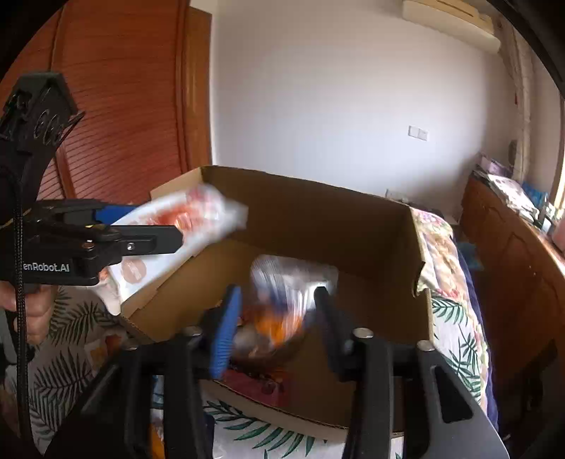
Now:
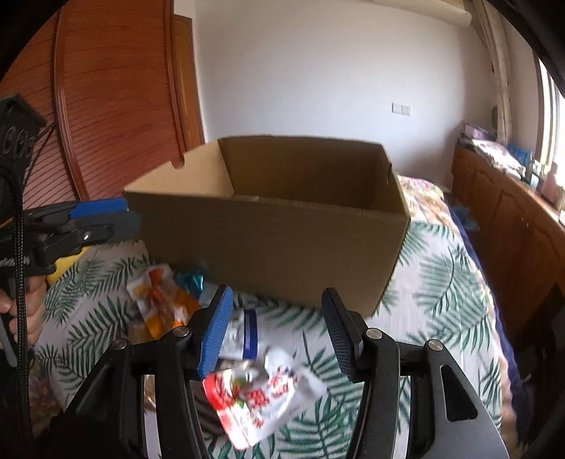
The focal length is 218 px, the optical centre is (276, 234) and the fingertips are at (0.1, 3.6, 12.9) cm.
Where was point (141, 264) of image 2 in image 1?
[102, 317]
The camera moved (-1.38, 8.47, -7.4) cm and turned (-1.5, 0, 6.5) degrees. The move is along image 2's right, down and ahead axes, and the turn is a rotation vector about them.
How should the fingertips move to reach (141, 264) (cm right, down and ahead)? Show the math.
Match in image 1: (102, 317)
Lens distortion: too large to triangulate
Depth by eye ≈ 28.4 cm
Right of the camera ≈ -20.6 cm
Down from the camera ≈ 4.6 cm
From the fingertips = (right, down, depth) - fingertips = (-20.6, 4.6, 28.4) - (0.1, 3.6, 12.9) = (-20.7, 1.0, 15.5) cm
Between the fingers? no
